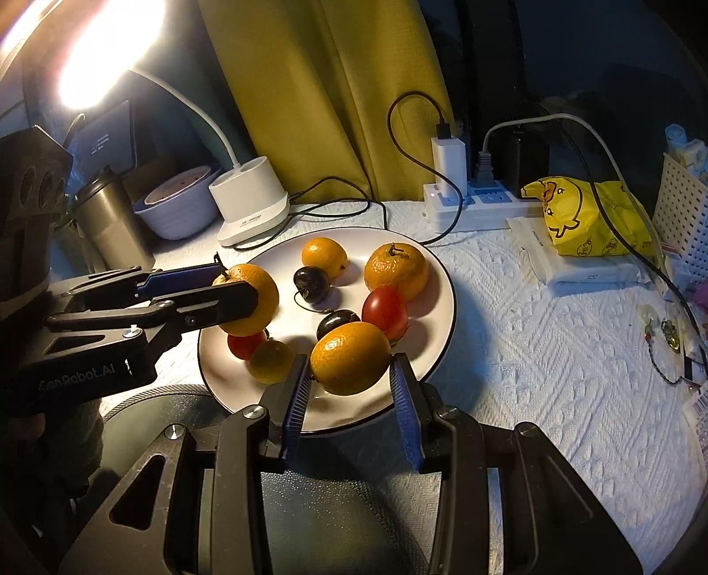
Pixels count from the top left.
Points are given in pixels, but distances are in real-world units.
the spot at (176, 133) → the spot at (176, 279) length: 409 millimetres
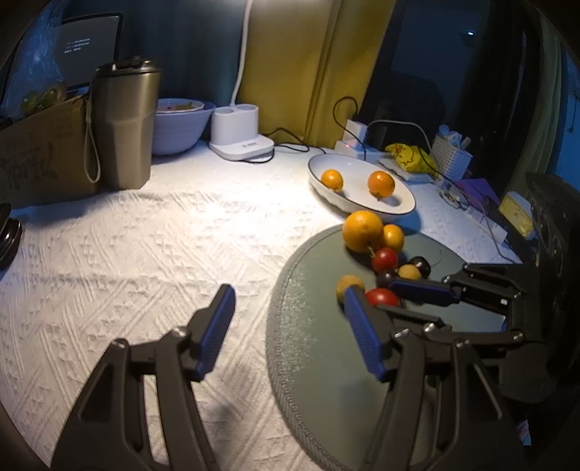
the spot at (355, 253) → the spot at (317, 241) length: 42 millimetres
